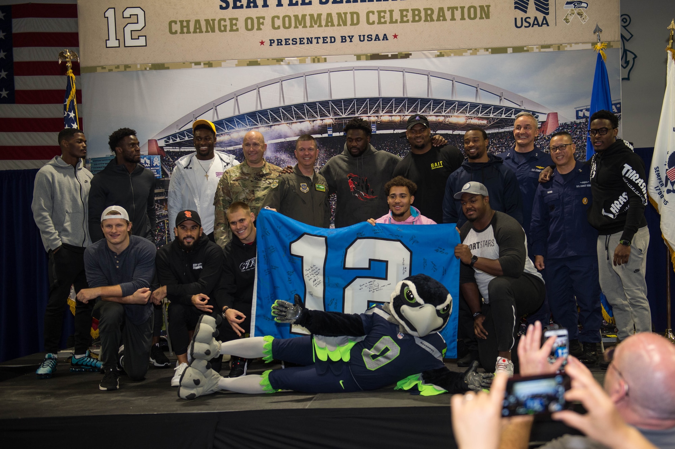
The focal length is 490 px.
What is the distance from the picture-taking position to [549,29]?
5.65 m

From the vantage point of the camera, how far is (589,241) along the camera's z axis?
174 inches

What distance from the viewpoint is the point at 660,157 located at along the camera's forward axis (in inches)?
197

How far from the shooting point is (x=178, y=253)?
4.30m

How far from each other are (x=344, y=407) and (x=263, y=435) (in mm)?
517

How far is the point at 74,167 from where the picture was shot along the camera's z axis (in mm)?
4996

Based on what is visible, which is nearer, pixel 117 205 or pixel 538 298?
pixel 538 298

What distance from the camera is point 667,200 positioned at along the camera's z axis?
4.84 meters

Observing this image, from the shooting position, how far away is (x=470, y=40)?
571cm

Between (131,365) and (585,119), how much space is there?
5406mm

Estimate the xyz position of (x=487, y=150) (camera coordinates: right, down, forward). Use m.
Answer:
(1.62, -0.80, 5.33)

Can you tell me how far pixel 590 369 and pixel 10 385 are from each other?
191 inches

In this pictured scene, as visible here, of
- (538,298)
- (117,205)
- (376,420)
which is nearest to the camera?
(376,420)

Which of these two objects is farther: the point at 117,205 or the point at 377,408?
the point at 117,205

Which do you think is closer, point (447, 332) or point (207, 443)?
point (207, 443)

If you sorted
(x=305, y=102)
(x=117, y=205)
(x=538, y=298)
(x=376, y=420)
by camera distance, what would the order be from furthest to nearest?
(x=305, y=102) > (x=117, y=205) > (x=538, y=298) > (x=376, y=420)

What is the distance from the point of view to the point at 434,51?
5738 mm

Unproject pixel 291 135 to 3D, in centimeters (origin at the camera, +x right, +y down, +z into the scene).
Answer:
(-55, -106, 589)

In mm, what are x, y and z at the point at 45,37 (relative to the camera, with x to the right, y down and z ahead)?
(-4116, -2635, 6945)

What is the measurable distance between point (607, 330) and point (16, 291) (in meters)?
7.16

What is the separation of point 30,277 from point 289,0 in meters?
4.71

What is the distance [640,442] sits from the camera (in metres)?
1.06

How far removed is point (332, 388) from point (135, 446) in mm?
1294
